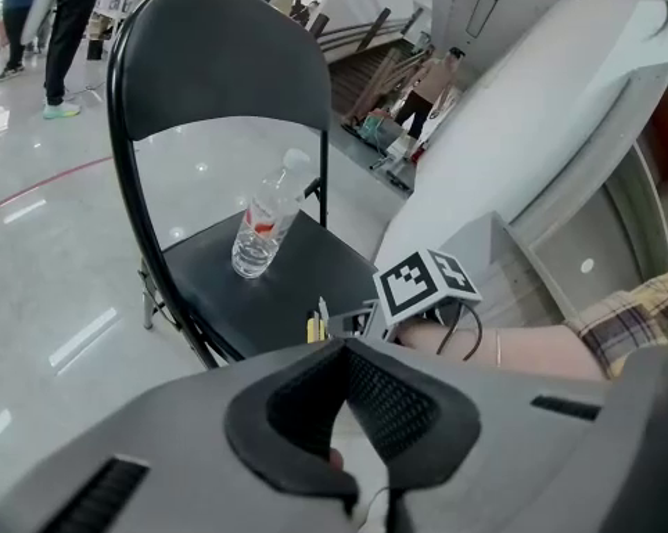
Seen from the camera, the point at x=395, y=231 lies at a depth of 4.0 feet.
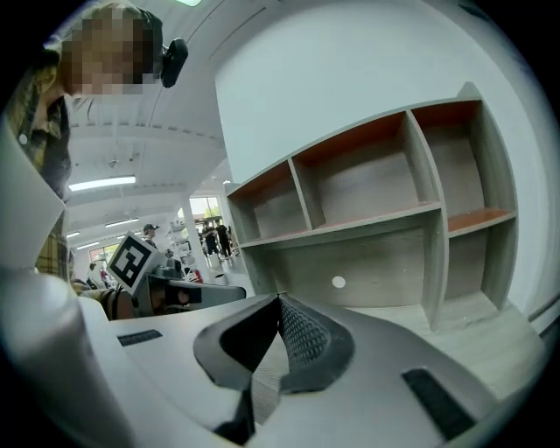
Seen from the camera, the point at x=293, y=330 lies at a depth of 0.3 feet.
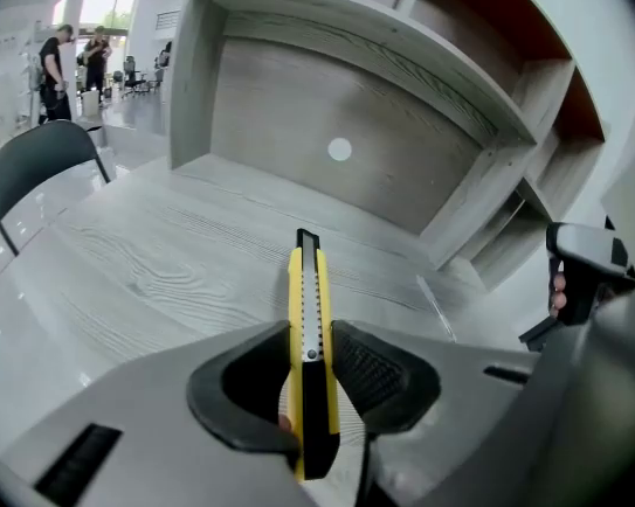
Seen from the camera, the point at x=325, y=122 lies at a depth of 1.0 feet.
